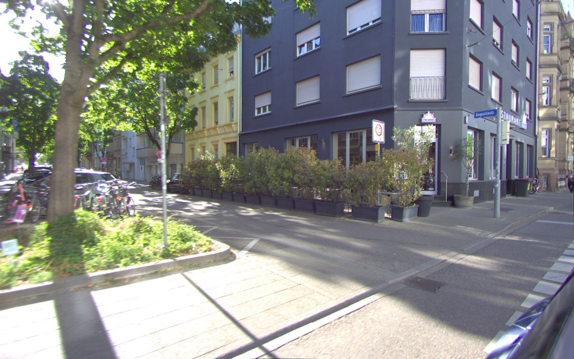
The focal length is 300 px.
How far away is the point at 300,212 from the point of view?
10.7 meters

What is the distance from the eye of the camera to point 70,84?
219 inches

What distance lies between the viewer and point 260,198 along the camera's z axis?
13.5 meters

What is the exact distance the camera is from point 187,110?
76.4 ft

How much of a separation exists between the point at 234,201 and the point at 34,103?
25.9 meters

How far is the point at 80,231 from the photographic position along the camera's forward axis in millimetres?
5225

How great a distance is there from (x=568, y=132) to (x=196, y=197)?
1387 inches

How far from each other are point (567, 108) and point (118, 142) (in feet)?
199

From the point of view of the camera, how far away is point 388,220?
8849 millimetres

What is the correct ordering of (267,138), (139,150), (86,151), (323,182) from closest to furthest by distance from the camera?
1. (323,182)
2. (267,138)
3. (139,150)
4. (86,151)

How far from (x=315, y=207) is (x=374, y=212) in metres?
2.45

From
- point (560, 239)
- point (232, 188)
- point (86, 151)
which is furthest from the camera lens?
point (86, 151)

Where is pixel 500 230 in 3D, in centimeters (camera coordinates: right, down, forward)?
(581, 139, 795)

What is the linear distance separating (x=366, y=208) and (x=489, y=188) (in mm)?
9074

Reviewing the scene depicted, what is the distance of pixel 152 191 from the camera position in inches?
862

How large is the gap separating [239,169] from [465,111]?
33.1 ft

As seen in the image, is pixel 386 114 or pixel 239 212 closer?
pixel 239 212

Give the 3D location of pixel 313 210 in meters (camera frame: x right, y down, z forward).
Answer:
(1.11, 1.22, 10.81)

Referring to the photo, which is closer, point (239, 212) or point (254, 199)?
point (239, 212)

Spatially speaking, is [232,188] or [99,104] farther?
[99,104]

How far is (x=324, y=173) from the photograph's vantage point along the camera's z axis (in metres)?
10.6

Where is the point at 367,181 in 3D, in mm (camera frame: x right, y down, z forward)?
(2529, 156, 8930)

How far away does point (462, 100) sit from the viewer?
1231 cm
